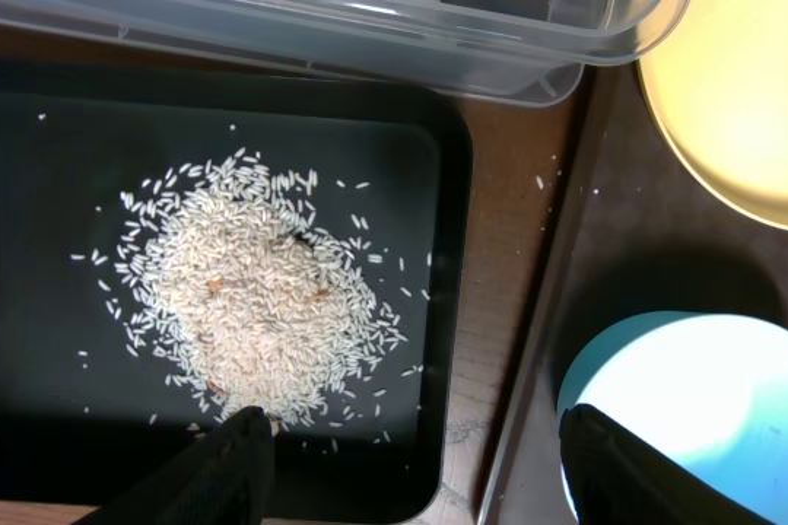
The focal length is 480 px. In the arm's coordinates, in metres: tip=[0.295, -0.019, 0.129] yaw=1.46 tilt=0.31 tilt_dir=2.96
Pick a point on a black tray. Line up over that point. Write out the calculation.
Black tray: at (31, 190)
Spot straight below the gripper: (405, 292)
Gap right in the image ~ -0.177 m
Gap up in the image ~ 0.048 m
Image right, in the arm's axes = (cos(yaw), sin(yaw)) = (cos(1.46), sin(1.46)) = (0.111, 0.994)
Image up, in the arm's axes = (-sin(yaw), cos(yaw)) = (-0.994, 0.111)
Move = gap right * image right + gap up * image up = -0.177 * (0.111, 0.994) + 0.048 * (-0.994, 0.111) = (-0.067, -0.171) m
Target = tip + move = (0.295, -0.019) + (-0.067, -0.171) = (0.228, -0.190) m
Distance to move = sqrt((-0.067)**2 + (-0.171)**2) = 0.184 m
Lined up already (within 0.02 m)? 0.184 >= 0.02, so no
